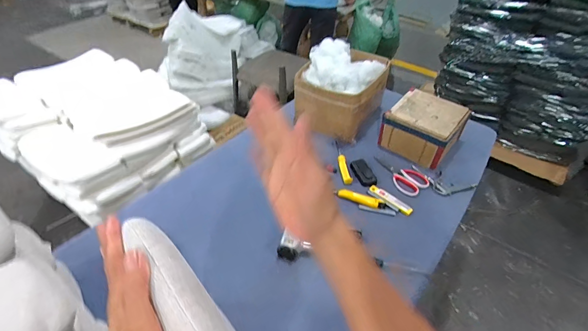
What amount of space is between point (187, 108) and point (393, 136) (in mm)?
959

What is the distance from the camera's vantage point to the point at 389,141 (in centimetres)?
107.5

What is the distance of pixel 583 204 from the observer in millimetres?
1721

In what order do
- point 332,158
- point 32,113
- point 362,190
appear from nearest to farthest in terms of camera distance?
point 362,190
point 332,158
point 32,113

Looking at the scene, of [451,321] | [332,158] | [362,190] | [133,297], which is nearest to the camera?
[133,297]

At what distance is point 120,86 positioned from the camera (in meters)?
1.601

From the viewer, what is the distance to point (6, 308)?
409 millimetres

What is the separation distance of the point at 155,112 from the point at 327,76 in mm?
869

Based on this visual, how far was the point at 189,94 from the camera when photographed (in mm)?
2373

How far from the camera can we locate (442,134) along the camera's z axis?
0.962 meters

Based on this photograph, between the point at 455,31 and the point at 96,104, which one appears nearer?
the point at 96,104

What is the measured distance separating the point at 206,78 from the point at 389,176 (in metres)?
1.792

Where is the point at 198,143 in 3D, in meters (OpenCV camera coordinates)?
(-0.503, -0.117, 1.647)

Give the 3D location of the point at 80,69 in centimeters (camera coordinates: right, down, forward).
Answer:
(-116.6, -52.6, 171.5)

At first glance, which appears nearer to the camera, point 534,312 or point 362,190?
point 362,190

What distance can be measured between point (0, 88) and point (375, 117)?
183.3 cm

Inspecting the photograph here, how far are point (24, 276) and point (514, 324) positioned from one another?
5.634ft

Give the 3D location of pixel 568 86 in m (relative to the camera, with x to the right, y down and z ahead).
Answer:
(1.420, -0.409, 1.621)

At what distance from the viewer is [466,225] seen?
174.7 cm

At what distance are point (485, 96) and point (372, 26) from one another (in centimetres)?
96.6

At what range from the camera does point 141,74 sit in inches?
64.73

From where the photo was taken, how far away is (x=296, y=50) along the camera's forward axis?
8.580 ft

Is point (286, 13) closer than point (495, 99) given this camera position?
No
